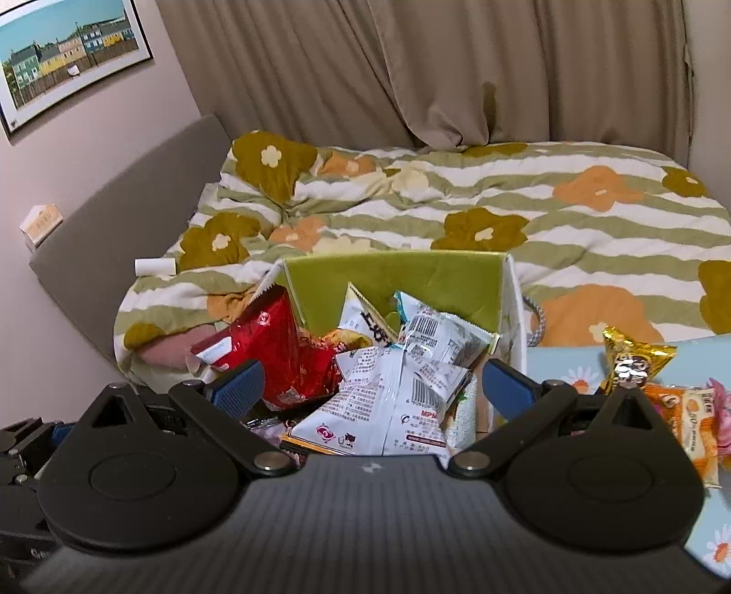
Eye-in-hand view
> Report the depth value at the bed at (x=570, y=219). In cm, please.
72.7 centimetres.
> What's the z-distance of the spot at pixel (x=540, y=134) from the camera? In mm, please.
1148 millimetres.
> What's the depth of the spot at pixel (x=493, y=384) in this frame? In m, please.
0.116 metres.
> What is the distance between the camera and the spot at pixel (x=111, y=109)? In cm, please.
91.5 centimetres.
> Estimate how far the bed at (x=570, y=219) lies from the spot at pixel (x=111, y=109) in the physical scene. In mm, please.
1610 millimetres.
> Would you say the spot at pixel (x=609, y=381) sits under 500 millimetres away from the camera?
Yes.
